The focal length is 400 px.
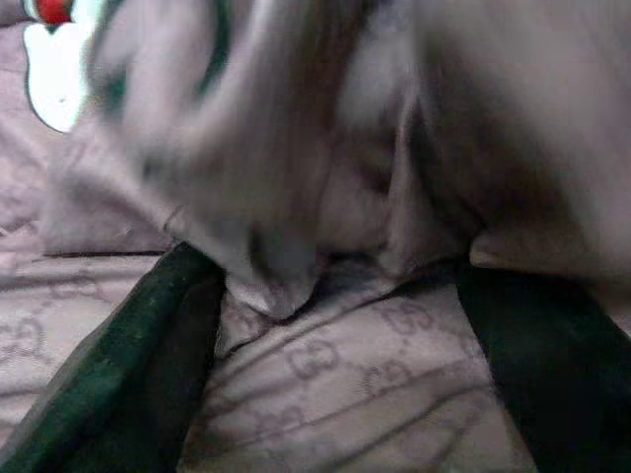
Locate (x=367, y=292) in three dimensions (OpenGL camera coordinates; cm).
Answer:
(1.2, -1.3, -9.0)

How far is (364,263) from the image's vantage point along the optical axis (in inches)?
3.56

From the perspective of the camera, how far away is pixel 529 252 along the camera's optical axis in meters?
0.07

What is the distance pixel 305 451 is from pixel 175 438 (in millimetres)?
26

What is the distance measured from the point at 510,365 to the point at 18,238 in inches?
4.77

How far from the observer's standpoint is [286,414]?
84 mm

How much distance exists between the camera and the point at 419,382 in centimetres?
8.5

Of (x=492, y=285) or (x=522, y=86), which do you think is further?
(x=492, y=285)

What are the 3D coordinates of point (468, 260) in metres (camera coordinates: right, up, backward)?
(0.033, -0.006, -0.086)

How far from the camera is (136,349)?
0.06 metres

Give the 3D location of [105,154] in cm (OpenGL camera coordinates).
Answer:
(-4.3, 1.6, -8.2)

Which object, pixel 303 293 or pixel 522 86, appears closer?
pixel 522 86

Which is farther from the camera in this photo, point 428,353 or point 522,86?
point 428,353

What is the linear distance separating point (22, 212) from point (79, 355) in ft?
0.24

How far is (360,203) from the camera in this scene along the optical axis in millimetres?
76

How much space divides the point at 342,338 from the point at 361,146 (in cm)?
4.3

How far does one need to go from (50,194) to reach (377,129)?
0.08 m

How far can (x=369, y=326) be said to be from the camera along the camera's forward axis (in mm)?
89

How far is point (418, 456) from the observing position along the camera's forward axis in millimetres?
79

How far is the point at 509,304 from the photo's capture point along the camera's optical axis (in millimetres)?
76

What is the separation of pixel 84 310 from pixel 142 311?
0.117ft
